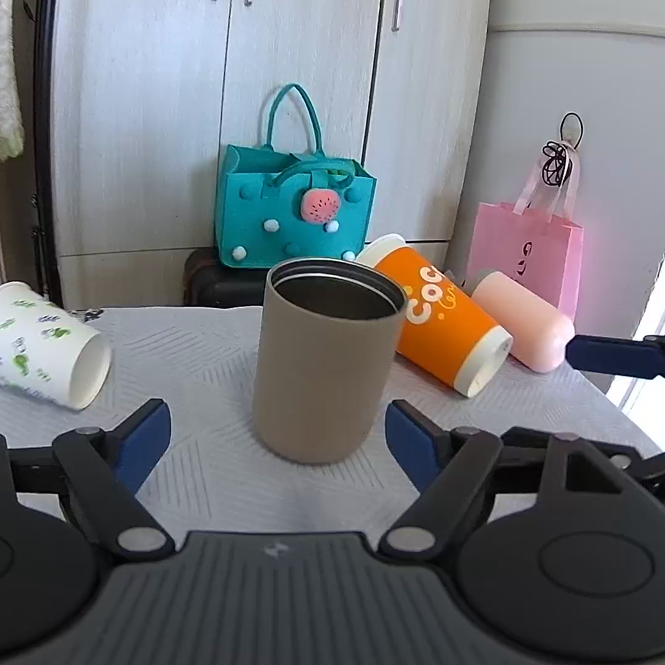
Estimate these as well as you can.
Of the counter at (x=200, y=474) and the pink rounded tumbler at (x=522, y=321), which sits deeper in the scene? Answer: The pink rounded tumbler
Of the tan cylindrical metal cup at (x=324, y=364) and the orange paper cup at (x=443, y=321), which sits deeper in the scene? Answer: The orange paper cup
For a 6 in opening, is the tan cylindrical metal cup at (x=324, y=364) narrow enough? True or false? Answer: True
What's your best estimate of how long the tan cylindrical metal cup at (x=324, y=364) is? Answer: 4.7 in
